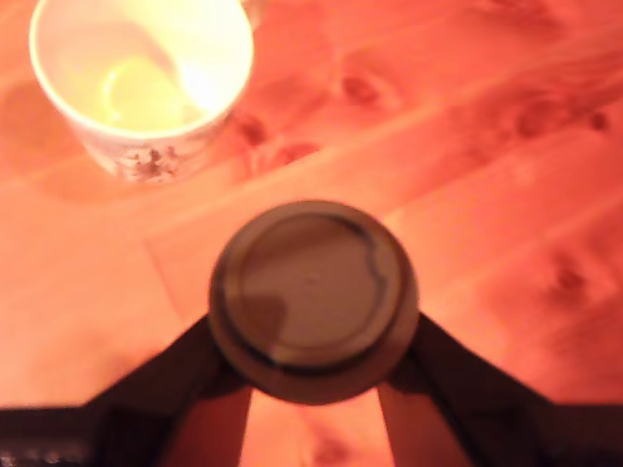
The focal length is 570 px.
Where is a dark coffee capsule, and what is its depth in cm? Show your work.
Position in the image: (314, 296)
Edge pixels: (232, 238), (396, 365)
Apparent span = √((396 − 232)² + (365 − 238)²) = 207 px
Real span ≈ 3.5 cm
Distance = focal length × real span ÷ apparent span = 570 × 3.5 ÷ 207 = 9.6 cm
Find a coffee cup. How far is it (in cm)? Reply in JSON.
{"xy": [142, 53], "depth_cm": 28.8}
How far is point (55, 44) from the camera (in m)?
0.225
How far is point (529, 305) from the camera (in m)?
0.300
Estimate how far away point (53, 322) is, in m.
0.255
